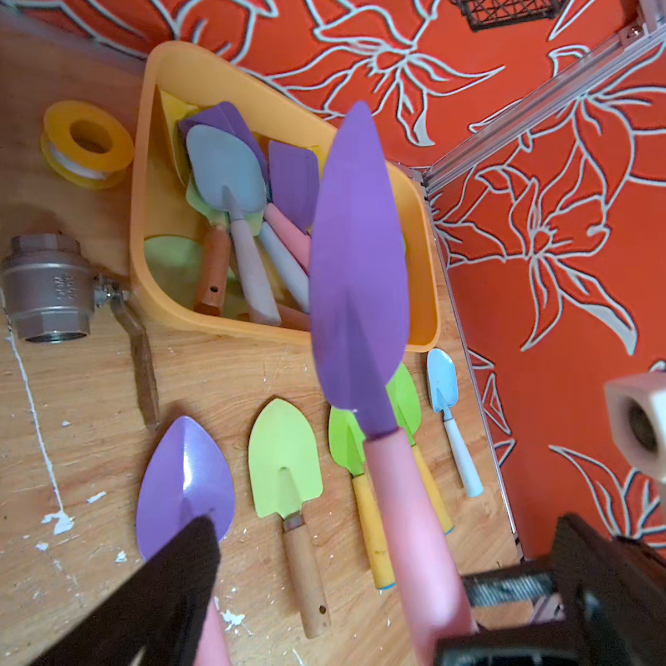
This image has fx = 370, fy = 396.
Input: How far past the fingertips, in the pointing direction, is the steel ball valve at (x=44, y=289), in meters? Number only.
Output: 0.157
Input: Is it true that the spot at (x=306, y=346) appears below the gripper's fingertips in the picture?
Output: no
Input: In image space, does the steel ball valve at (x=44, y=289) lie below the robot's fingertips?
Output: no
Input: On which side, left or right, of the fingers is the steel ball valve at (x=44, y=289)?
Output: left
